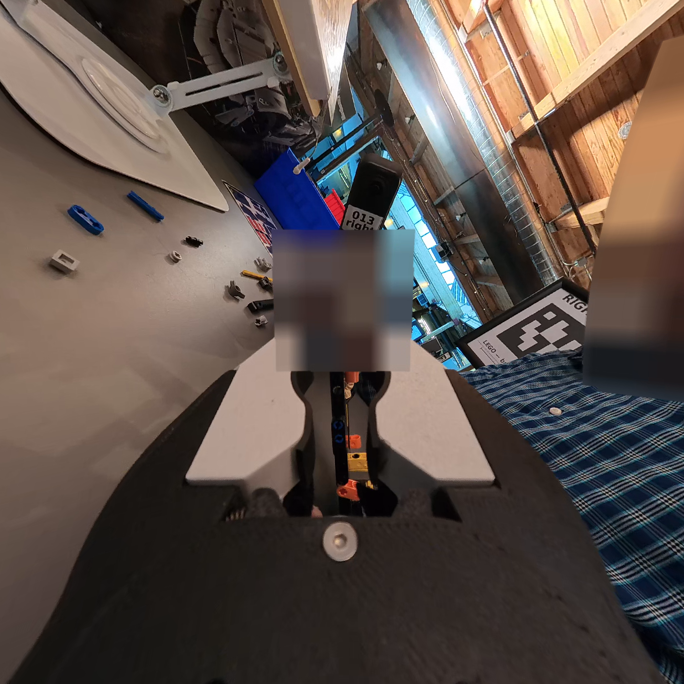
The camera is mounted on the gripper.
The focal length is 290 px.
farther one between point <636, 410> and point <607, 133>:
point <607, 133>
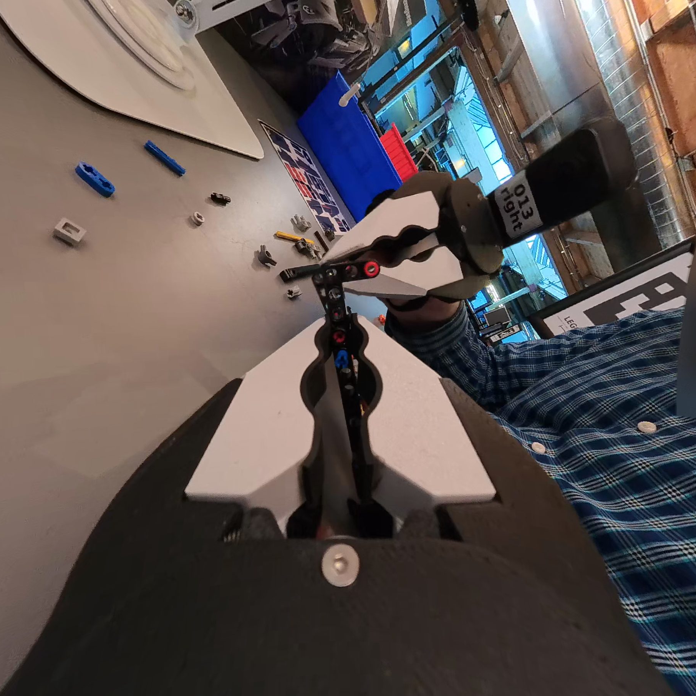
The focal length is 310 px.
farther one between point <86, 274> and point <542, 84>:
point <542, 84>
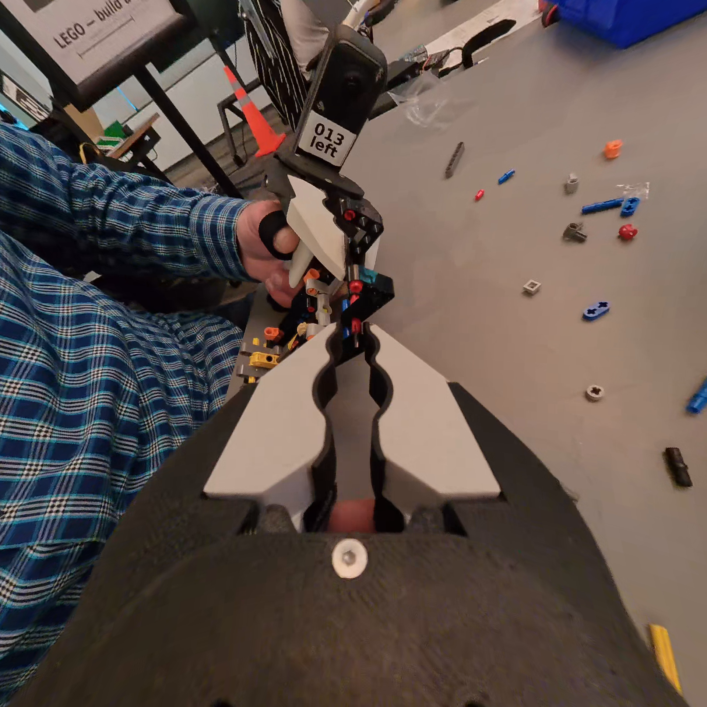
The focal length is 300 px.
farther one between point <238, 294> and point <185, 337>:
point <238, 294>
